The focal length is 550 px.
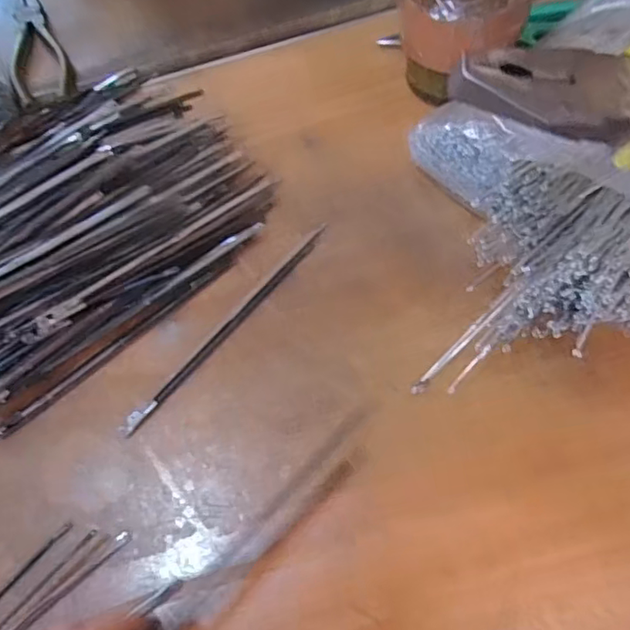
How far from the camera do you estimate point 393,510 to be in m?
0.299

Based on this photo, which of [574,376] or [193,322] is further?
[193,322]

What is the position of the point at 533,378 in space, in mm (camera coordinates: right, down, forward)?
(123, 36, 319)

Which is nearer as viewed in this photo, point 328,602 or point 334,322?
point 328,602

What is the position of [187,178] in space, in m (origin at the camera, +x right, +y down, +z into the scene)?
(-0.087, -0.093, 0.368)

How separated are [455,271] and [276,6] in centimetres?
30.2

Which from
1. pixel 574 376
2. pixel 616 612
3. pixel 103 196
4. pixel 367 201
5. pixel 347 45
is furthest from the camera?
pixel 347 45

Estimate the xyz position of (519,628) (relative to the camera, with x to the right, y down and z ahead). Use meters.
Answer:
(0.099, 0.152, 0.274)

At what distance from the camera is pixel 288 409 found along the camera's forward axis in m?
0.325

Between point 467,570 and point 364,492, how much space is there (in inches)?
2.46

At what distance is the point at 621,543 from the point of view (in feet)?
0.944

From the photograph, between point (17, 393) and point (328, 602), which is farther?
point (17, 393)

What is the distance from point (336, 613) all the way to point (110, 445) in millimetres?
156

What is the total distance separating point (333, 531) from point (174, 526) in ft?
0.286

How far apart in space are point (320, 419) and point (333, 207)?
153 millimetres

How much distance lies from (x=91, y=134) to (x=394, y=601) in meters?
0.323

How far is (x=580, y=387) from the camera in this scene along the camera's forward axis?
31.3 cm

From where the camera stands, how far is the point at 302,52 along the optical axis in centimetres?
46.9

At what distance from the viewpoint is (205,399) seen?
33.0 cm

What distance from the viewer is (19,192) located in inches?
12.98

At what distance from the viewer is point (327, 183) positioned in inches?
15.75

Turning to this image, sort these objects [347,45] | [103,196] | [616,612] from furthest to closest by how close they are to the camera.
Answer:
[347,45] → [103,196] → [616,612]

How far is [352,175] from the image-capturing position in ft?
1.318
